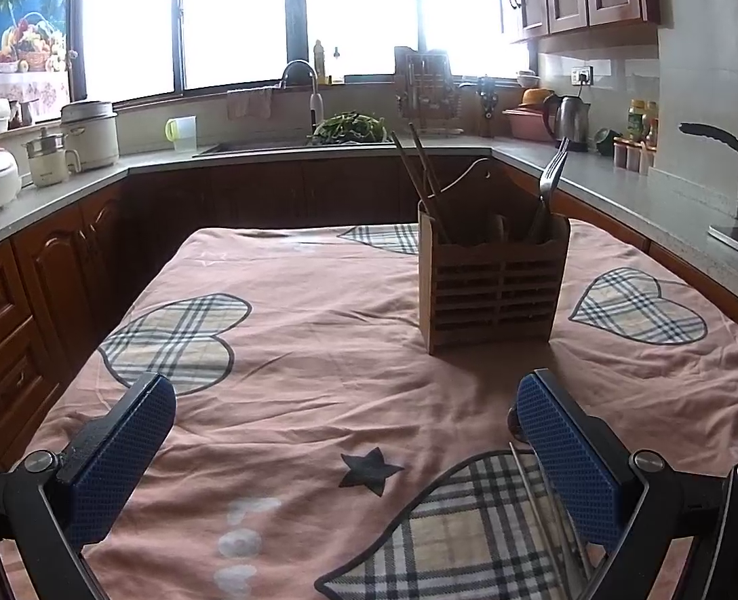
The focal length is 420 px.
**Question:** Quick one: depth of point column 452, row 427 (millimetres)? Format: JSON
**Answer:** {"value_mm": 333}

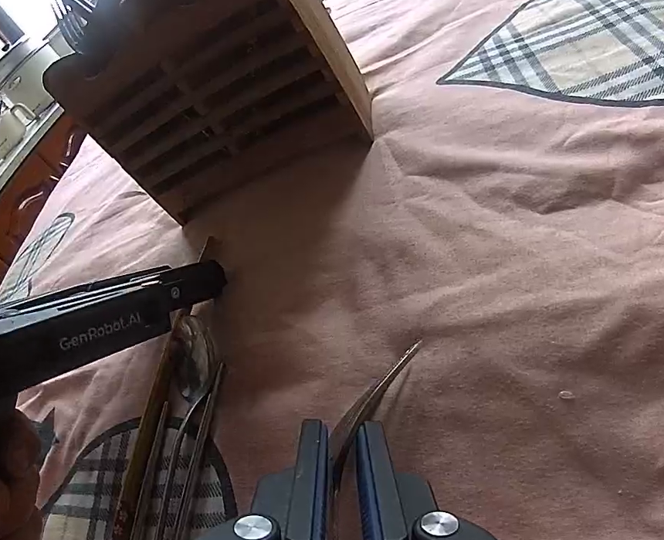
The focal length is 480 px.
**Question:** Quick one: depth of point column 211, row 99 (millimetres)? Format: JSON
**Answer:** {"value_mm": 241}

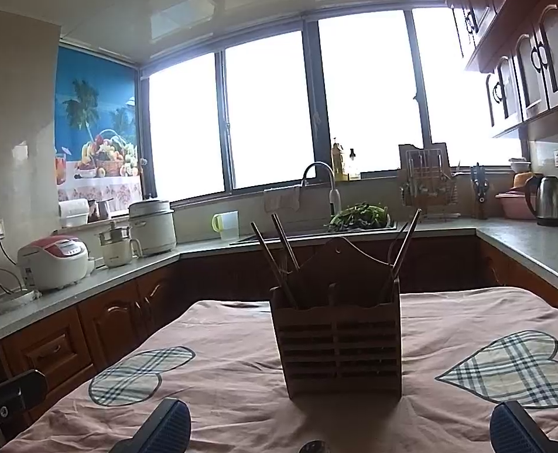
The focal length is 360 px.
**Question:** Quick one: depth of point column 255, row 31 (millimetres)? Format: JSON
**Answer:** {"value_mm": 2367}

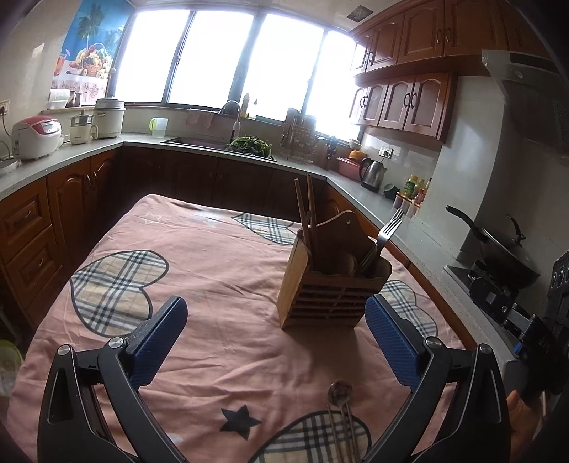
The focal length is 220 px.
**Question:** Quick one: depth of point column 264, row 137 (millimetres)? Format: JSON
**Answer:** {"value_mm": 1769}

